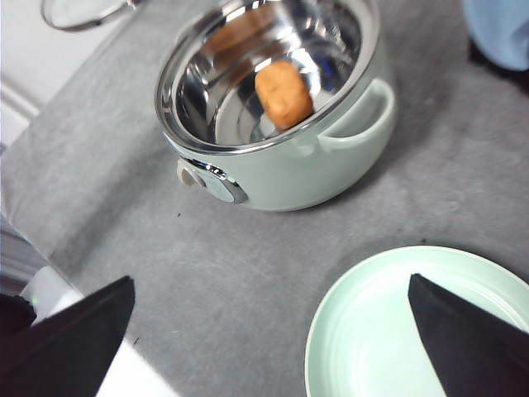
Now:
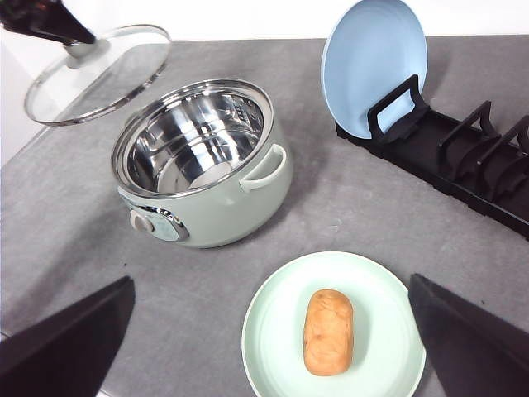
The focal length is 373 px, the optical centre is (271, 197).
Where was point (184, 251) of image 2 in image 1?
[245, 210]
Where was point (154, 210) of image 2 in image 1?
[203, 166]
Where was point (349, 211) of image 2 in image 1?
[477, 181]
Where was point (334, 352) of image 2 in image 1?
out of view
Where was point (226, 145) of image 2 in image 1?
[304, 70]
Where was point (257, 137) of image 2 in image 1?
[350, 62]
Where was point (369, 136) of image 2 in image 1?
[524, 67]
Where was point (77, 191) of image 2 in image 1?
[135, 118]
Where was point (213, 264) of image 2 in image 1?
[278, 232]
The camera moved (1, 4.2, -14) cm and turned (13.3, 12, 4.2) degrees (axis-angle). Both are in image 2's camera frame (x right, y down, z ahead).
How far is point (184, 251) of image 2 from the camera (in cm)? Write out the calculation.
In image 1: (245, 210)
Lens distortion: small
Corrected for the turn = (245, 210) rotated by (-13.3, -12, -4.2) degrees = (166, 307)
Shift in y = 307 - 251 = 56 px
Pixels from centre = 307 - 197 = 110 px
Depth = (focal length · move down - pixels from centre · move ahead) / shift = (373 · 4.2 - 110 · (-14)) / 56 = (1566.6 - (-1540)) / 56 = 3106.6 / 56 = 55.5 cm
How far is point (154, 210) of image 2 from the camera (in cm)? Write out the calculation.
In image 1: (203, 166)
Lens distortion: small
Corrected for the turn = (203, 166) rotated by (-13.3, -12, -4.2) degrees = (117, 263)
Shift in y = 263 - 210 = 53 px
Pixels from centre = 263 - 197 = 66 px
Depth = (focal length · move down - pixels from centre · move ahead) / shift = (373 · 4.2 - 66 · (-14)) / 53 = (1566.6 - (-924)) / 53 = 2490.6 / 53 = 47.0 cm
